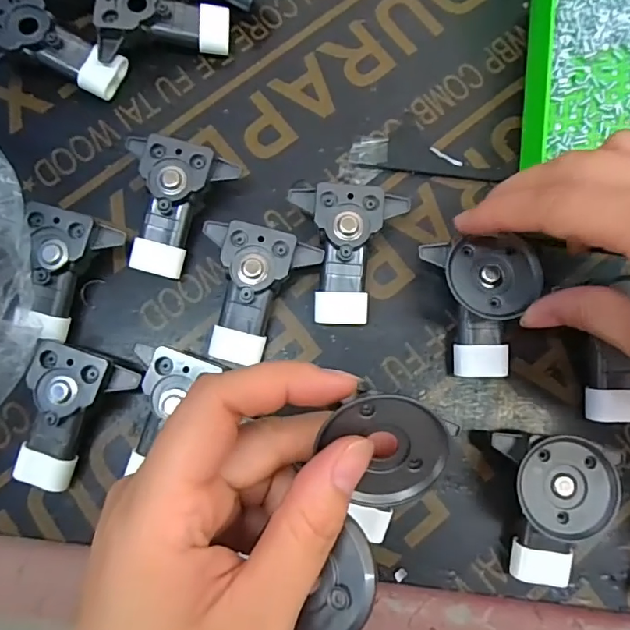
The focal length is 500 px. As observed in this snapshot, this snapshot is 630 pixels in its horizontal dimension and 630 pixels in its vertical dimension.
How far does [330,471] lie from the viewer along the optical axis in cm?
14.7

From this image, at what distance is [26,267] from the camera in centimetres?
22.4

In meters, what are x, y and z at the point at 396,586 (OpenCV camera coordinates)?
(0.037, 0.124, 0.228)

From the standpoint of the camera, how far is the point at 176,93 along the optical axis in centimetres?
27.4

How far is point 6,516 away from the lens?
0.235m

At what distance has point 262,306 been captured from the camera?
0.238 m

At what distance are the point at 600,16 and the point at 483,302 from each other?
6.79 inches

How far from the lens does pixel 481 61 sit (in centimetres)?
27.7

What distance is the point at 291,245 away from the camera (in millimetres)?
234

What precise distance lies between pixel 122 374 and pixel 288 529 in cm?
12.6

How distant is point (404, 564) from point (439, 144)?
0.696ft

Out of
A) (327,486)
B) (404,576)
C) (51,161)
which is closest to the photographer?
(327,486)

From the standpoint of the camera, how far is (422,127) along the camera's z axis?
26.8 centimetres

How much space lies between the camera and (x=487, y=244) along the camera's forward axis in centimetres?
23.2

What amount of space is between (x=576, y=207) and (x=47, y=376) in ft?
0.737

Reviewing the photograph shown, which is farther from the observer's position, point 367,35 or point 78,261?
point 367,35

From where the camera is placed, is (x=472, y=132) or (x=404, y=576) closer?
(x=404, y=576)

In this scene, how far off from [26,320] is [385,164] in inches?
7.46

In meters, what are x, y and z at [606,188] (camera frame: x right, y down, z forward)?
(0.098, -0.043, 0.167)

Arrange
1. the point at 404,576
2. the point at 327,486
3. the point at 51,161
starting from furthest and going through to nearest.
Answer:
1. the point at 51,161
2. the point at 404,576
3. the point at 327,486

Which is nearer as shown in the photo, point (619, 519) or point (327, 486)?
point (327, 486)

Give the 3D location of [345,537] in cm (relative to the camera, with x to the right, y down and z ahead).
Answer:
(1.0, 6.9, 15.6)

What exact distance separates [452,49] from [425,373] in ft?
0.596
